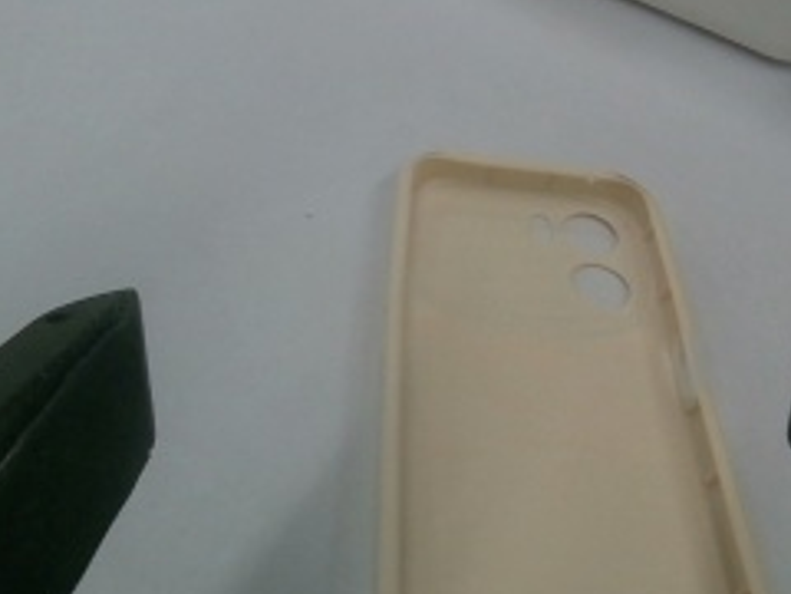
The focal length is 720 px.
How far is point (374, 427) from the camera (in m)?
0.17
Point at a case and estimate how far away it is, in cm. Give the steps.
Pixel: (538, 424)
Opposite edges: (387, 412), (710, 412)
Size in the image = 710 - 387 = 323 px
Real size ~ 8.4 cm
Distance = focal length * real size / size in the image = 720 * 8.4 / 323 = 18.7 cm
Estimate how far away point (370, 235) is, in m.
0.21
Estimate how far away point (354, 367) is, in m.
0.18
